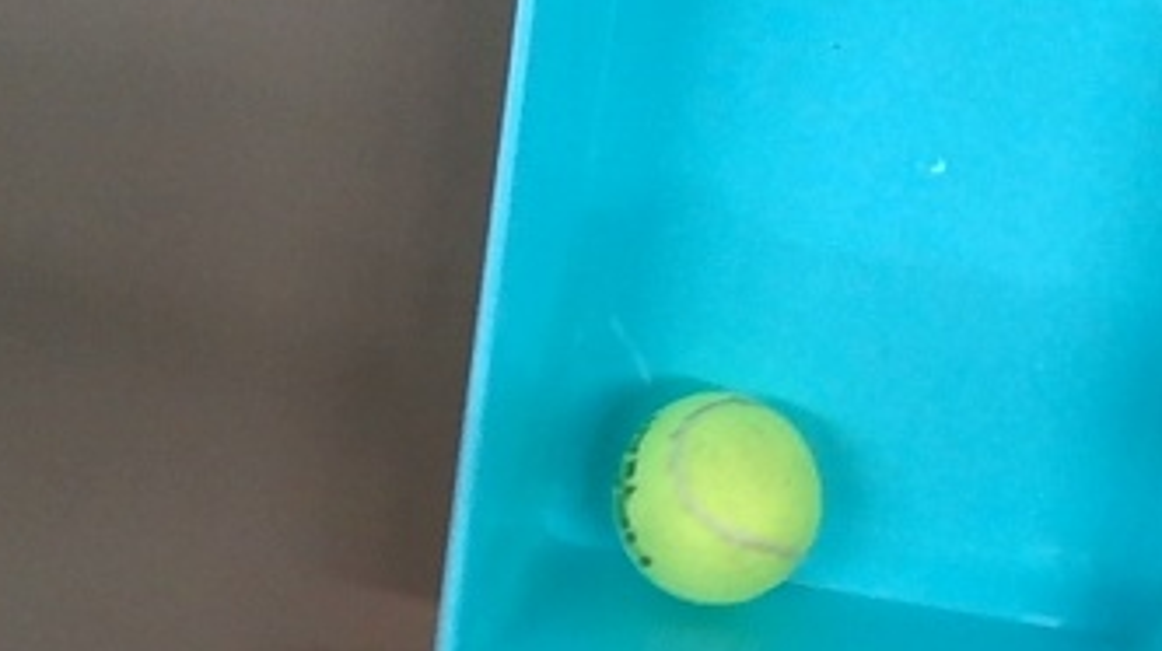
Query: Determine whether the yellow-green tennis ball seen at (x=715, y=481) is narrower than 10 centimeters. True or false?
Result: true
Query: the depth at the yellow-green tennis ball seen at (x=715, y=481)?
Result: about 40.7 centimeters
